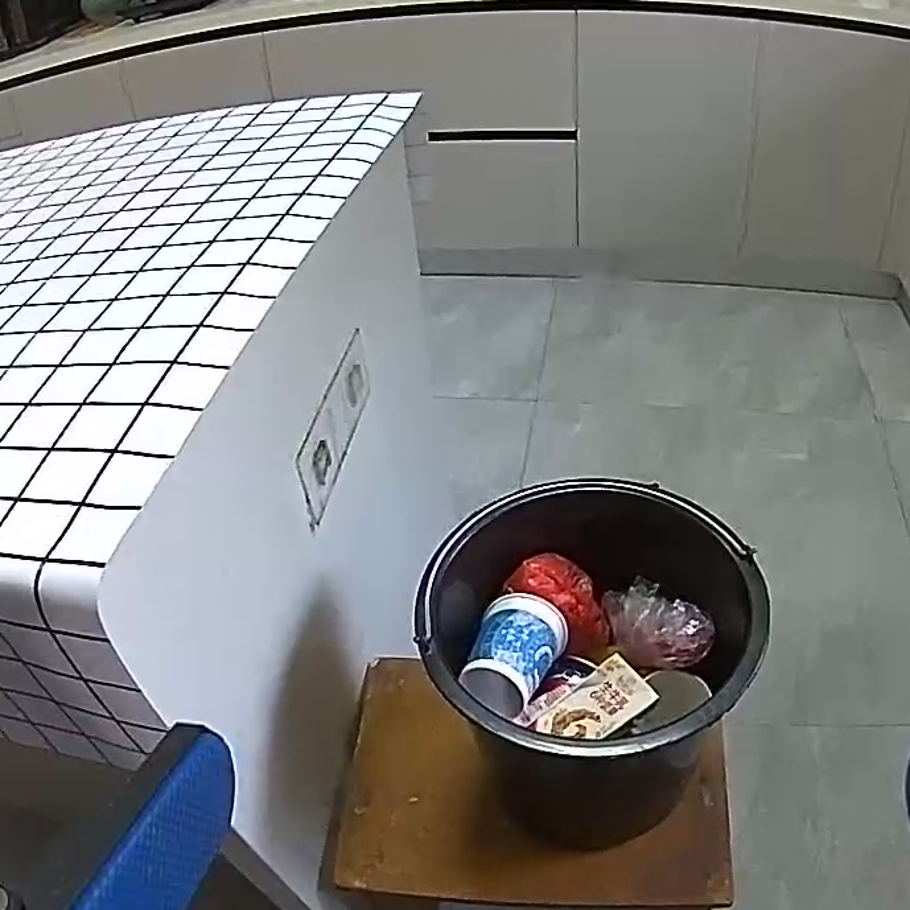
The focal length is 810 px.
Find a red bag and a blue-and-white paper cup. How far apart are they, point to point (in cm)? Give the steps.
Red bag: at (556, 587), depth: about 63.5 cm
Blue-and-white paper cup: at (514, 646), depth: about 59.1 cm
Gap across the image: about 5.0 cm
Depth gap = 63.5 - 59.1 = 4.4 cm
Distance = sqrt(gap across the image^2 + depth gap^2) = sqrt(5.0^2 + 4.4^2) = 6.7 cm
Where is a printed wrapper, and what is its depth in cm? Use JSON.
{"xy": [600, 699], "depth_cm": 58.7}
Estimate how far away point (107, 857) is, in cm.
7.6
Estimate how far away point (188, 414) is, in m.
0.397
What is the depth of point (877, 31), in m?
1.562
